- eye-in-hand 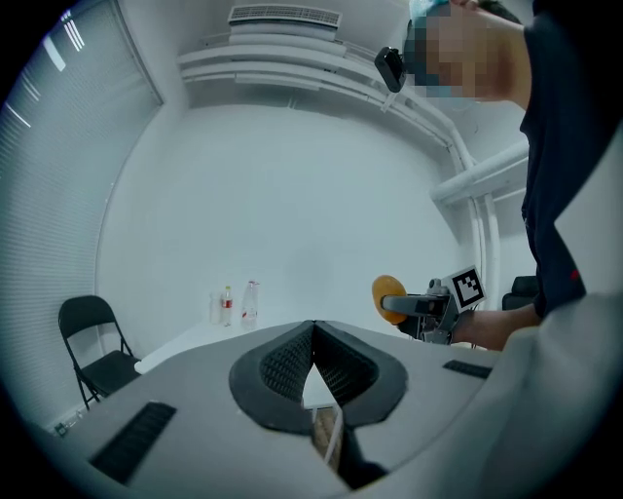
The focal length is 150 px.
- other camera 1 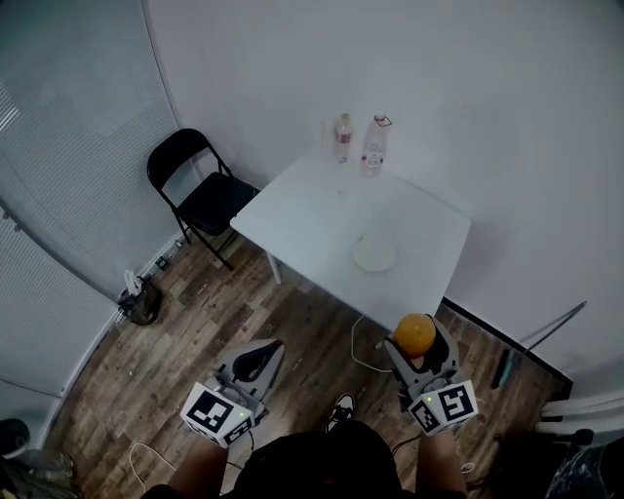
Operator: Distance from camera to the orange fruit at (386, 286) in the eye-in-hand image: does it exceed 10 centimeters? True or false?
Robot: True.
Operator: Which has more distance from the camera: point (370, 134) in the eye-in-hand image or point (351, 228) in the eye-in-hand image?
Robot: Point (370, 134) in the eye-in-hand image.
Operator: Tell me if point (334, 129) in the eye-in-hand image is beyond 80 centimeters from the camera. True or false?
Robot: True.
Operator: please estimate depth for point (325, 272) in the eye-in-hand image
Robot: Approx. 98.9 centimeters.
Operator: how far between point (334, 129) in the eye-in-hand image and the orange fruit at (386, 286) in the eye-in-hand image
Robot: Approx. 155.0 centimeters.
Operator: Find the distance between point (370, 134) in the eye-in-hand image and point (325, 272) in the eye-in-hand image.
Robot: Approx. 151.1 centimeters.
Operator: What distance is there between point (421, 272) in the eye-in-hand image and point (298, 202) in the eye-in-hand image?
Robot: Approx. 124.9 centimeters.
